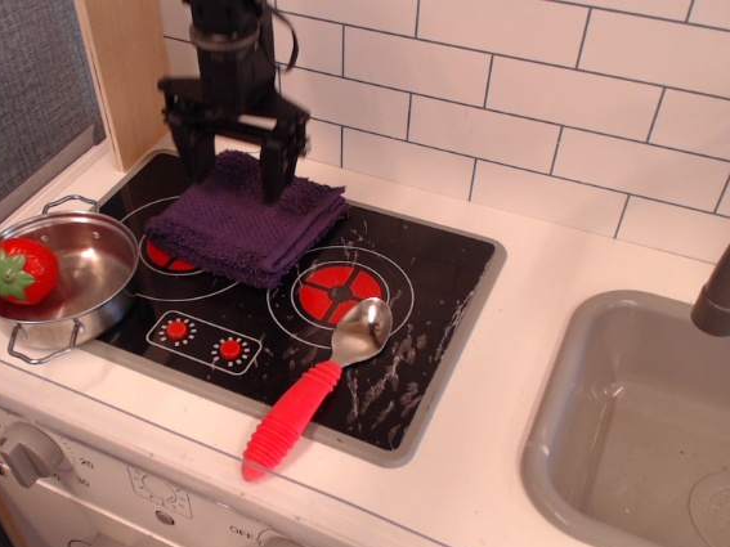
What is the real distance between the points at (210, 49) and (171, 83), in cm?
6.6
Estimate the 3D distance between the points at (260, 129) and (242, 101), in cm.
2.7
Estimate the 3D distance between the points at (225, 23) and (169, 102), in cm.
8.5
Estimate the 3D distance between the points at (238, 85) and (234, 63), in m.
0.014
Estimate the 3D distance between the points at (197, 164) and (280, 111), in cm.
7.9
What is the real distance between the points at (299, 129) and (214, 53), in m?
0.068
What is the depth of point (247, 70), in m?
0.463
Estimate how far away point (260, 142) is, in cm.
49.2
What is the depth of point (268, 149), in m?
0.481
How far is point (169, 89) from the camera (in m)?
0.492
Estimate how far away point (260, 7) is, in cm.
44.0
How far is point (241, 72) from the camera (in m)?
0.456
